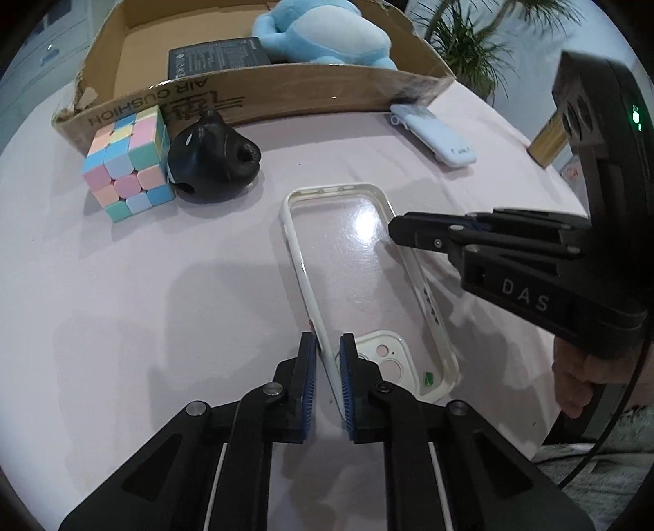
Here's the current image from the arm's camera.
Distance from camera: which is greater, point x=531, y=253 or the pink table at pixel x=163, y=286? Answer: It would be the pink table at pixel x=163, y=286.
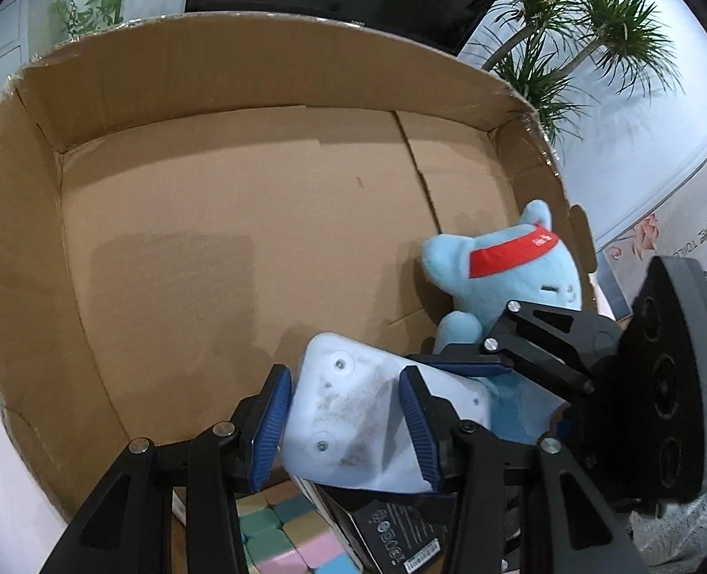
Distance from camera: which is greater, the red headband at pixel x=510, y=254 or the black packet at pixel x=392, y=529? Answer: It would be the red headband.
